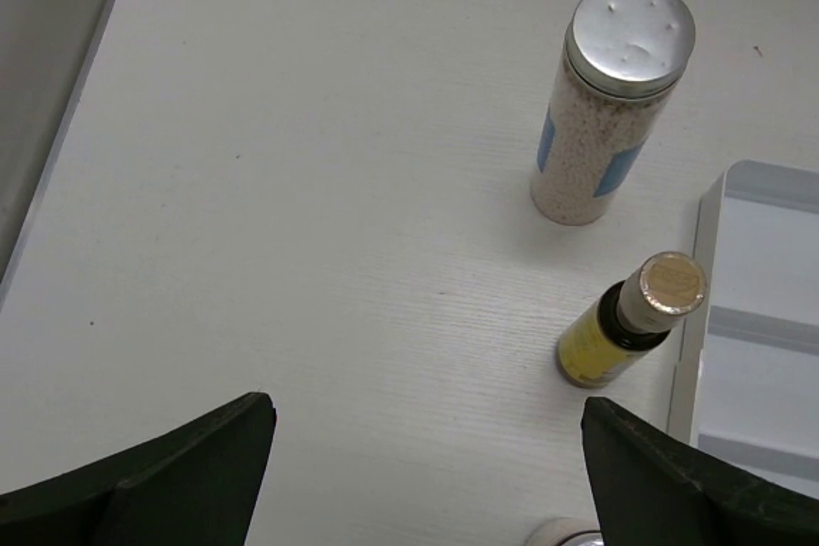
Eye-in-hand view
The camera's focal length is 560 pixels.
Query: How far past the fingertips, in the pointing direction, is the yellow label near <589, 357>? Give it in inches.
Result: 4.2 in.
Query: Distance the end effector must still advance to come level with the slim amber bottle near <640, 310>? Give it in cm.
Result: Approximately 7.6 cm.
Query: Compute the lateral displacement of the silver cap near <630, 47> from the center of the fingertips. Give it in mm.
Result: About 89 mm to the right.
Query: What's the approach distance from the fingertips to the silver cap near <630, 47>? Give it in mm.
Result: Still 185 mm.
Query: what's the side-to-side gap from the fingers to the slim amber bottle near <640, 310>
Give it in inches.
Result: Close to 3.4 in to the right.
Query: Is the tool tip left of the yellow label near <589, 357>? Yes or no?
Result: Yes
